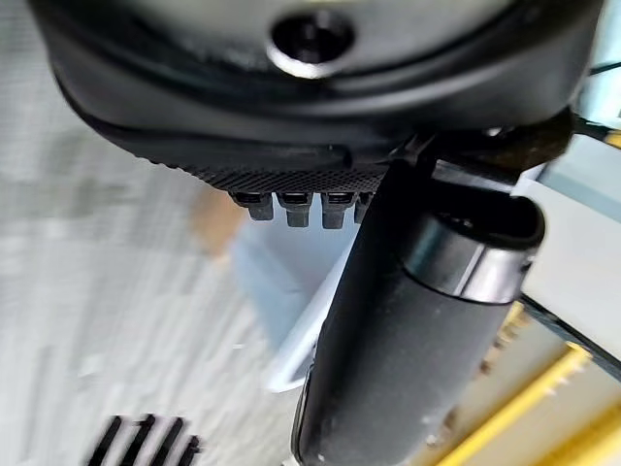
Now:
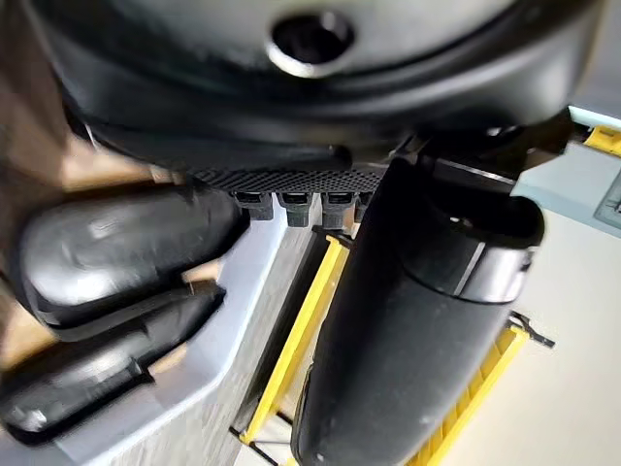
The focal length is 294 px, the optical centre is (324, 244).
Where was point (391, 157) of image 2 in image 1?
on the gripper
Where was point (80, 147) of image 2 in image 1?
hidden
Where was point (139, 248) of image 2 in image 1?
hidden
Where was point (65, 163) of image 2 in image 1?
hidden
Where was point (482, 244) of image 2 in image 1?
on the gripper
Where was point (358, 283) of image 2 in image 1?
on the gripper
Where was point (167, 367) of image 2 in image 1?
hidden
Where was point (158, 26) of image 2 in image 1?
on the gripper
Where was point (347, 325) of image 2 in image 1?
on the gripper
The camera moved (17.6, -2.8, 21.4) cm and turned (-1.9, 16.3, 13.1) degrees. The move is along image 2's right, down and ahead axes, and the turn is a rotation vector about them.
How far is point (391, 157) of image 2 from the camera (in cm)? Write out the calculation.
Match in image 1: it moves with the camera, so can't triangulate
Depth by eye ≈ 6.1 cm
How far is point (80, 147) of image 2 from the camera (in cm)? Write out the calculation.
Match in image 1: hidden, so can't triangulate
Depth by eye ≈ 26.3 cm
